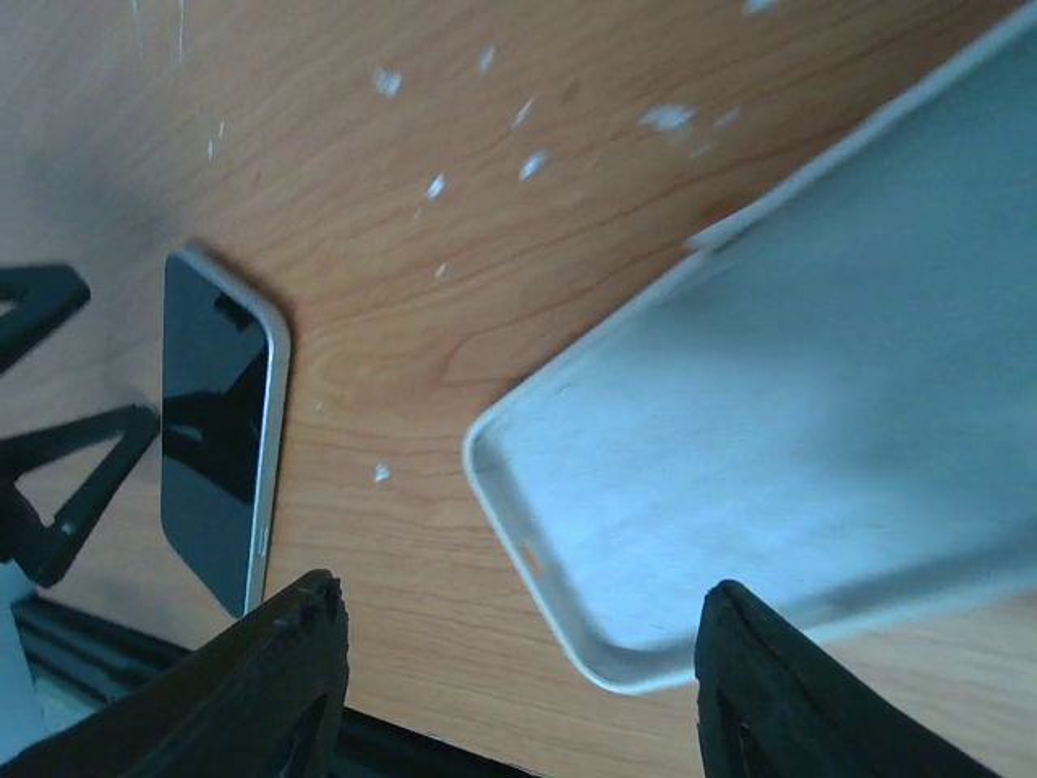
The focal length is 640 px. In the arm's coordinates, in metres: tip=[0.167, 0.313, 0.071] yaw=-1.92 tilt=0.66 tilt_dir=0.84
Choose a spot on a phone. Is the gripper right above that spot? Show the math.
Phone: at (224, 336)
Going straight down, the gripper lands at: (678, 480)
Offset right in the picture: about -0.164 m
Offset up in the picture: about 0.019 m
Picture right, in the arm's axes = (cos(yaw), sin(yaw)) = (cos(-1.92), sin(-1.92)) = (-0.342, -0.940)
Picture up, in the arm's axes = (-sin(yaw), cos(yaw)) = (0.940, -0.342)
Move = offset right * picture right + offset up * picture up = -0.164 * (-0.342, -0.940) + 0.019 * (0.940, -0.342) = (0.074, 0.148) m
New position = tip + move = (0.167, 0.313) + (0.074, 0.148) = (0.241, 0.461) m
Length of the move = sqrt(0.074^2 + 0.148^2) = 0.165 m
Lined up (within 0.02 m)? 0.165 >= 0.02, so no
